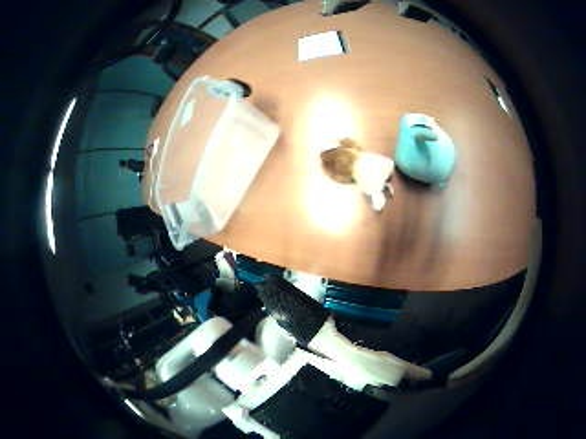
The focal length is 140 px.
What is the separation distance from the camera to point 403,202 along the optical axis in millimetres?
233

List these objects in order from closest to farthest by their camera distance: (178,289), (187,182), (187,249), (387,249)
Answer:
(387,249) < (187,182) < (178,289) < (187,249)

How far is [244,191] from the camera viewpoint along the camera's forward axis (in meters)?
0.39

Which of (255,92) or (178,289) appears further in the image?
(178,289)

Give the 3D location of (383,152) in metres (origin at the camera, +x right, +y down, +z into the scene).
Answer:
(0.191, -0.130, 0.235)

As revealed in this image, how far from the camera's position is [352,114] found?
246mm

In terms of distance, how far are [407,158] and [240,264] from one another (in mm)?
606

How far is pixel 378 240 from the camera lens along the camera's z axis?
26.7 centimetres

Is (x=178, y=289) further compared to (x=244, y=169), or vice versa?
(x=178, y=289)

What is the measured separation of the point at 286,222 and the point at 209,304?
0.54 metres

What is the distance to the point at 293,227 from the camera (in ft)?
1.16

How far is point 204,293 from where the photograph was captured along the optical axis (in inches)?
20.72

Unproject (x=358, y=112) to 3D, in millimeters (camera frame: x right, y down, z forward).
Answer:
(148, -228, 239)

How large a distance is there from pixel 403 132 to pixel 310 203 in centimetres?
23.9

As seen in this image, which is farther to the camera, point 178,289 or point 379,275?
point 178,289

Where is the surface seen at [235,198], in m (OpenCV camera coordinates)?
(-0.162, -0.050, 0.382)

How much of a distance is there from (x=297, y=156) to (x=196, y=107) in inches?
14.11

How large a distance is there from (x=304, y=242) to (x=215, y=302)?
0.55 m

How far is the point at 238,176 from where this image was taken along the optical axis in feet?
1.05

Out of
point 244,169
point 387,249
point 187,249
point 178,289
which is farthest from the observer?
point 187,249

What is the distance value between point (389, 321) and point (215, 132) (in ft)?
2.08

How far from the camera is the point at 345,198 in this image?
0.29 meters

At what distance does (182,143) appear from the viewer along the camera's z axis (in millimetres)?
354
